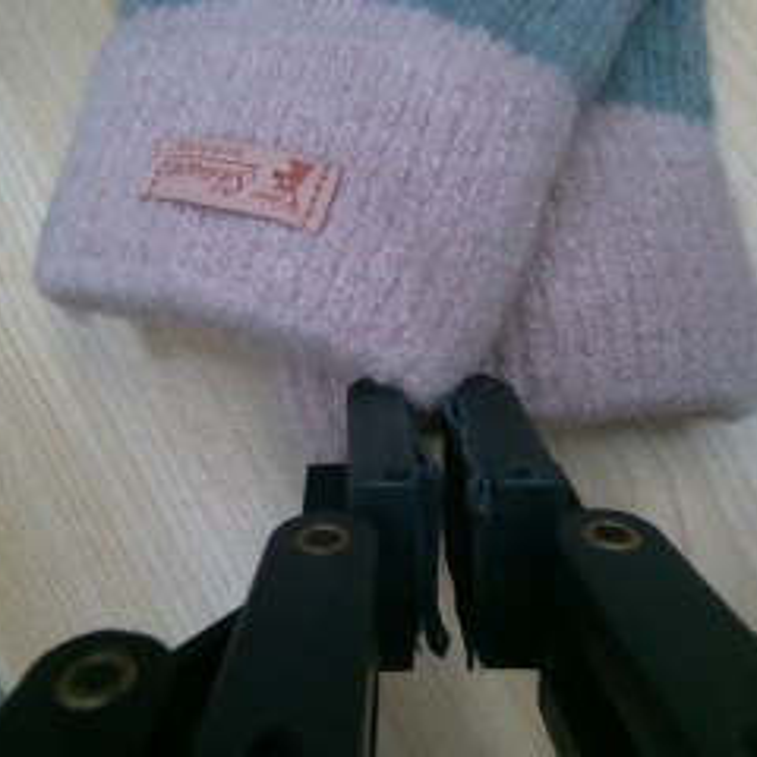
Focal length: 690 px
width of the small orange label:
0.011 m
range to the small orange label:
0.109 m
